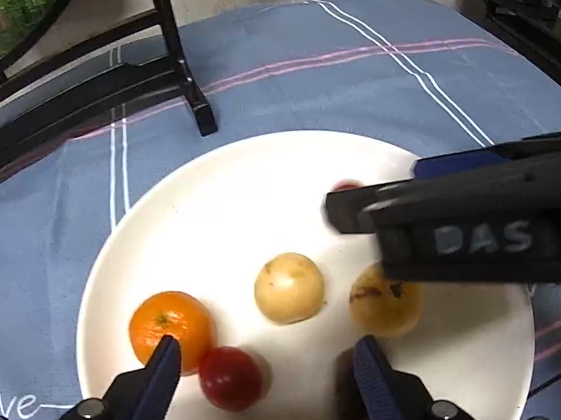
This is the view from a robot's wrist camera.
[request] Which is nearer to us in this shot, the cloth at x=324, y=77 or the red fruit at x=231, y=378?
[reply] the red fruit
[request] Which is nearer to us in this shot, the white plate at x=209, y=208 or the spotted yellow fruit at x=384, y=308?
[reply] the spotted yellow fruit
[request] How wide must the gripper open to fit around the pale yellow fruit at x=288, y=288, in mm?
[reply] 38 millimeters
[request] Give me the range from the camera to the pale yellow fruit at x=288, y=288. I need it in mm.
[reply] 174 millimeters
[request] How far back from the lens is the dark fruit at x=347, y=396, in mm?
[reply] 170 millimeters
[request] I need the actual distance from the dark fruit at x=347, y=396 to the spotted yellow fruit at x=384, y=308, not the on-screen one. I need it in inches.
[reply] 2.0 inches
